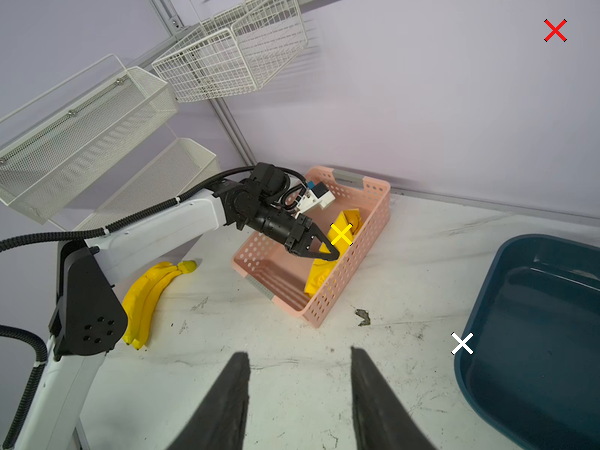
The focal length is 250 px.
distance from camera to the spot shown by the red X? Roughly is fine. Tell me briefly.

Depth: 30 cm.

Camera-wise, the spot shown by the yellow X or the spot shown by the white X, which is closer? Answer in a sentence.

I'd say the spot shown by the white X.

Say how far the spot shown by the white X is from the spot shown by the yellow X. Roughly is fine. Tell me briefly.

26 cm

